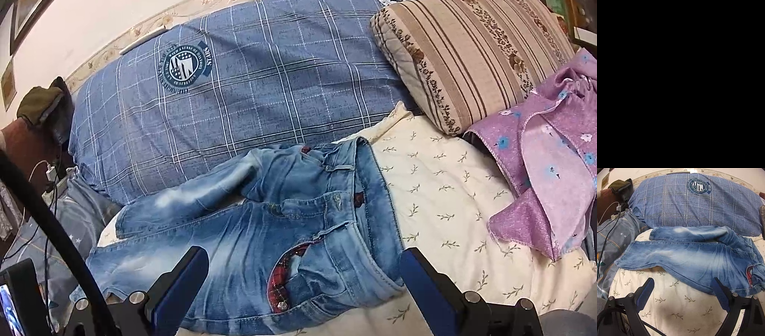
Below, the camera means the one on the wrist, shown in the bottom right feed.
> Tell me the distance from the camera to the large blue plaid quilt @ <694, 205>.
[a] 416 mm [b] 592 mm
a
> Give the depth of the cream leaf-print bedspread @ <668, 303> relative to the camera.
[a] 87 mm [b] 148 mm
b
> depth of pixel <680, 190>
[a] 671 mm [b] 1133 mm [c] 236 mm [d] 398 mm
d
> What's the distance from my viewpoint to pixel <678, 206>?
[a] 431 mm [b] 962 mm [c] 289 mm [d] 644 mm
a
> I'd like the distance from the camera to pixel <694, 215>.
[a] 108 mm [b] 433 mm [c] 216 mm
b
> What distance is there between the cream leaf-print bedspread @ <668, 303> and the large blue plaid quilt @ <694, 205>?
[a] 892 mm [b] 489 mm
b
